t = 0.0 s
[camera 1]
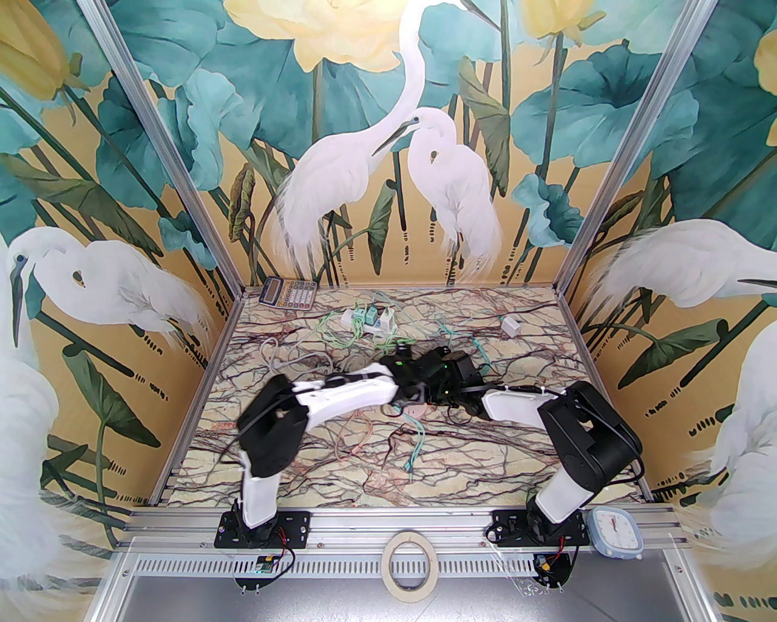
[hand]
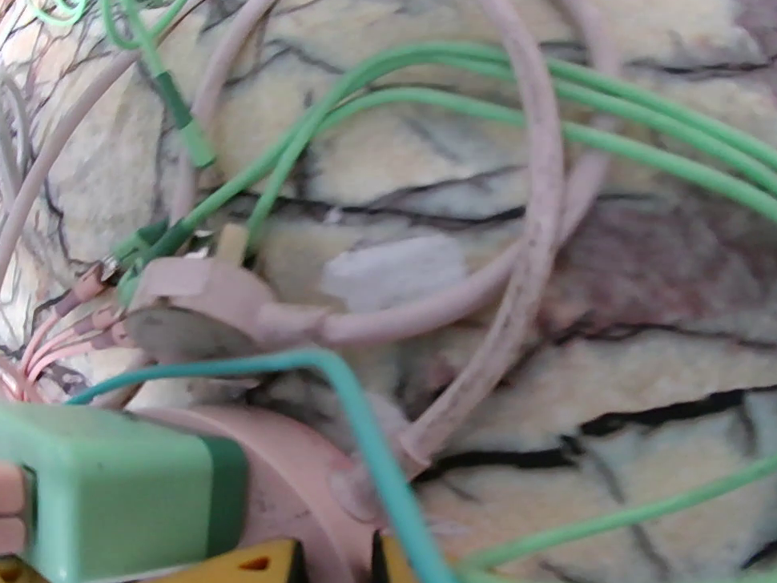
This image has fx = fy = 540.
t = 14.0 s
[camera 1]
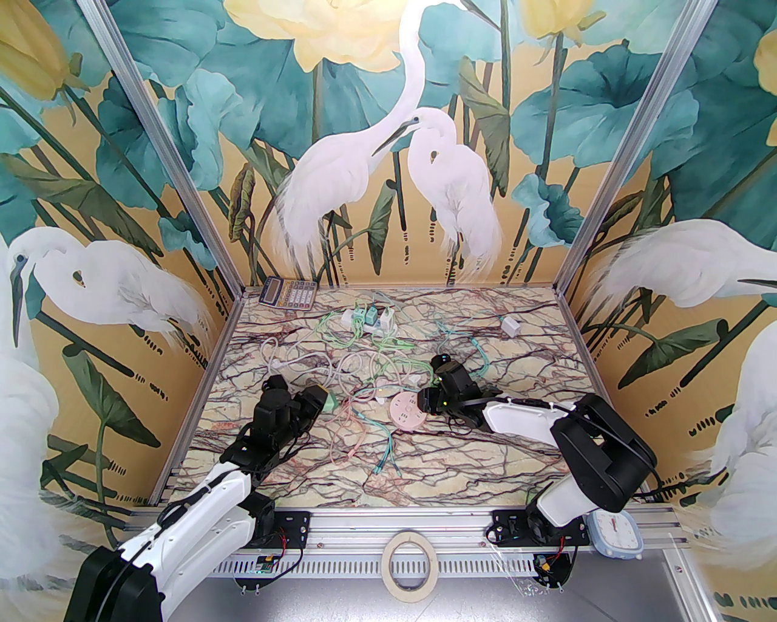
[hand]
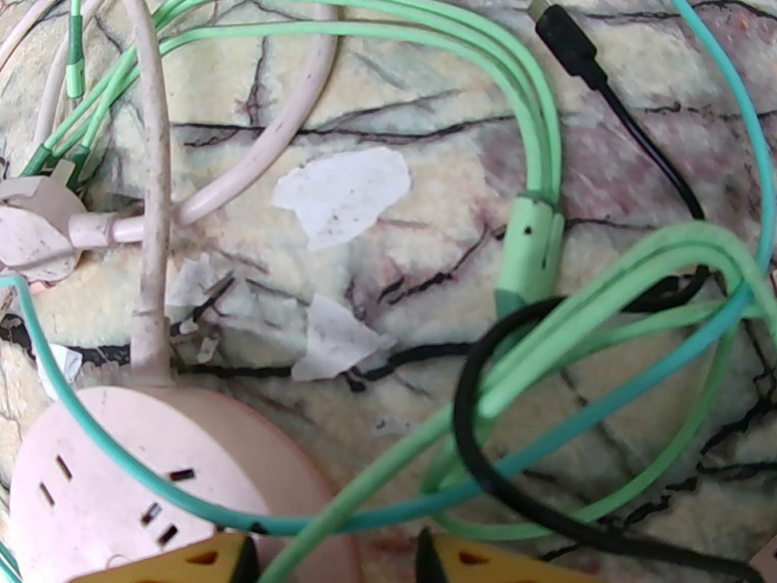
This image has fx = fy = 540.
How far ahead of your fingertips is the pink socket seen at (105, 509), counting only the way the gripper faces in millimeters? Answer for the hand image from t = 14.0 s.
10 mm

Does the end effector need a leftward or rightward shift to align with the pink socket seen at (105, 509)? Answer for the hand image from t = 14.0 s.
left

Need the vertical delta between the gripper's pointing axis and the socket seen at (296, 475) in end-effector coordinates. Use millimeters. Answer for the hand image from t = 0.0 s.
up by 1 mm

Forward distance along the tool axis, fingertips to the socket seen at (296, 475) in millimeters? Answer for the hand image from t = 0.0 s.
9 mm

